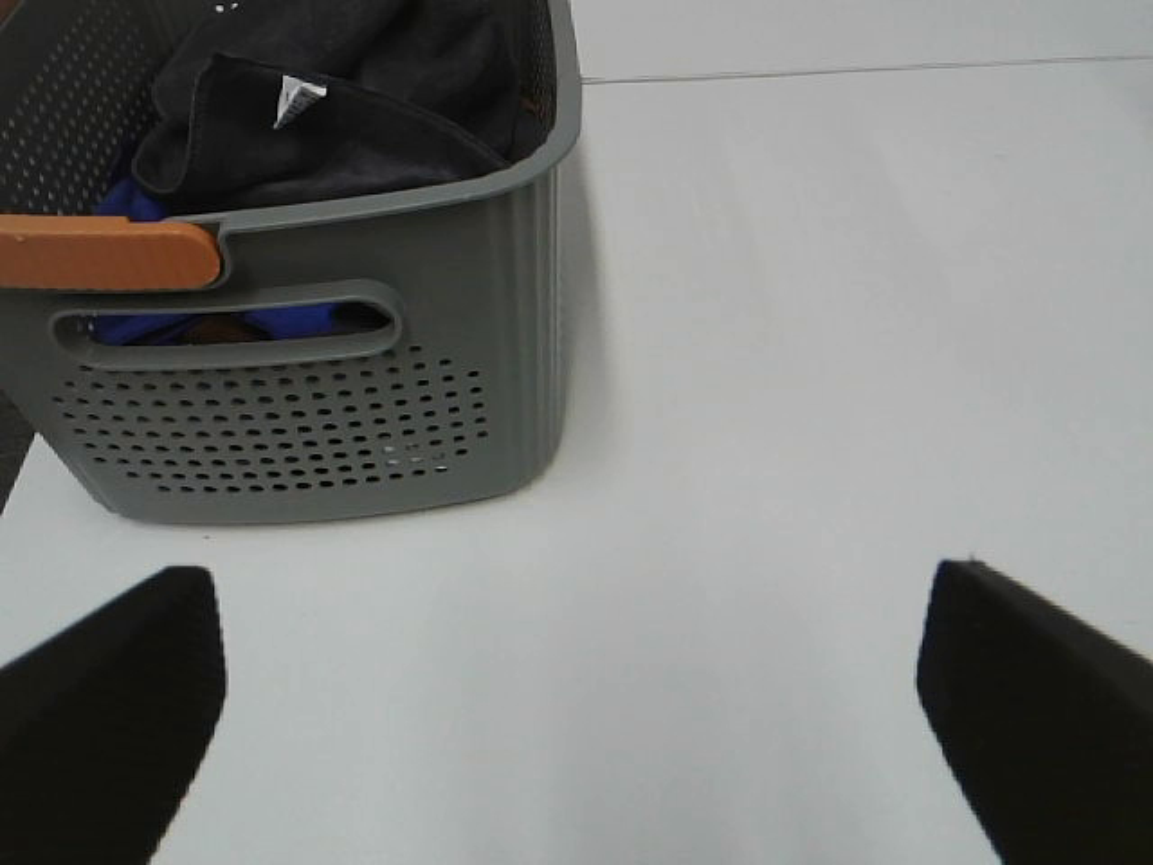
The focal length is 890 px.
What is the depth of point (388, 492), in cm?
40.7
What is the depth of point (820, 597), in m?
0.396
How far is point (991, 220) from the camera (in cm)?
57.3
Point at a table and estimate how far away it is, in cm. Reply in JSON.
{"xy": [811, 361], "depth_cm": 49.3}
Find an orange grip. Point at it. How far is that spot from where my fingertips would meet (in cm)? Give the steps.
Where the fingertips would meet: pixel (572, 626), depth ~ 12.1 cm
Orange grip: pixel (108, 253), depth ~ 27.8 cm
Forward = object depth - fingertip depth = 27.8 - 12.1 = 15.7 cm
Right of the fingertips ~ -14.4 cm
Down from the fingertips ~ -7.5 cm
Straight-line distance = sqrt(forward**2 + right**2 + down**2) = sqrt(15.7**2 + (-14.4)**2 + (-7.5)**2) = 22.6 cm
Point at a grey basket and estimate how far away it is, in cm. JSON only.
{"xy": [308, 435], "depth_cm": 36.7}
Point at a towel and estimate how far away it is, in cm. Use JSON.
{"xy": [344, 100], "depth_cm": 46.8}
